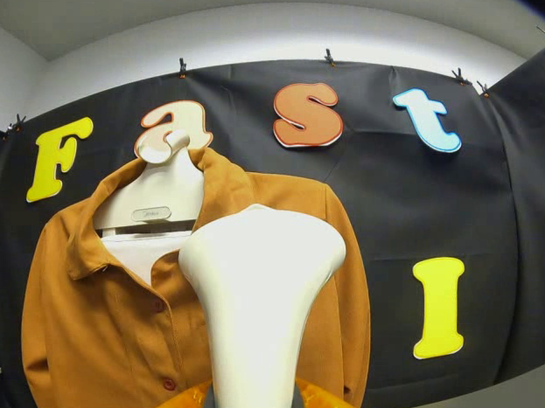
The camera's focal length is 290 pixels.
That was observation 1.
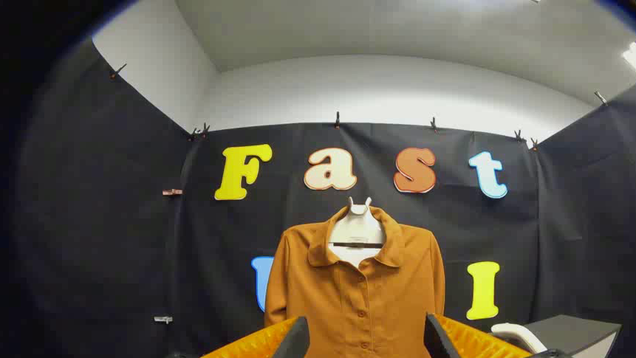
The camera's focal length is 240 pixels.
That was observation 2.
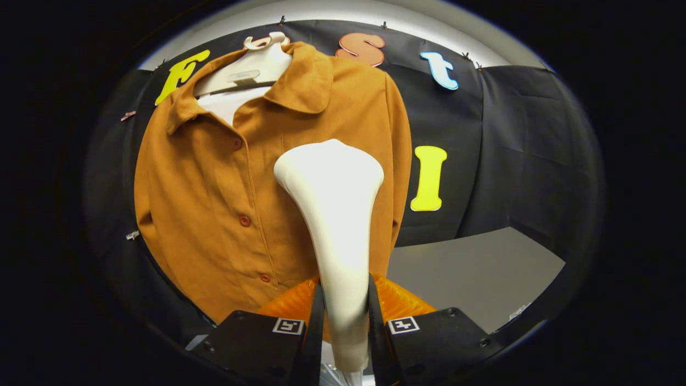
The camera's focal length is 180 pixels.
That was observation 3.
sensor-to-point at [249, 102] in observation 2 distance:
1858 millimeters.
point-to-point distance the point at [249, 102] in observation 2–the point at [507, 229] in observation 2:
2030 millimeters.
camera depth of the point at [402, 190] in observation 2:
1025 millimeters.
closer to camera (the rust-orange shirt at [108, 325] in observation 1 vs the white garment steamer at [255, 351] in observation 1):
The white garment steamer.
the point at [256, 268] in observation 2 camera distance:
910 millimeters.
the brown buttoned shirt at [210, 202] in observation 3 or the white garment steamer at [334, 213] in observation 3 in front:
The white garment steamer.
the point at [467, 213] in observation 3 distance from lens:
846 millimeters.
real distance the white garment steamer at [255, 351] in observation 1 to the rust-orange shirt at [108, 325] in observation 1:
233 millimeters.
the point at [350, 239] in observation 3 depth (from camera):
116 millimeters.
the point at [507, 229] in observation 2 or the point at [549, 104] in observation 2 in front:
The point at [507, 229] in observation 2.
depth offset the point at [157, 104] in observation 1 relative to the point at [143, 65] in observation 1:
-328 millimeters.
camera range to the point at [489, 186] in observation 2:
970 millimeters.
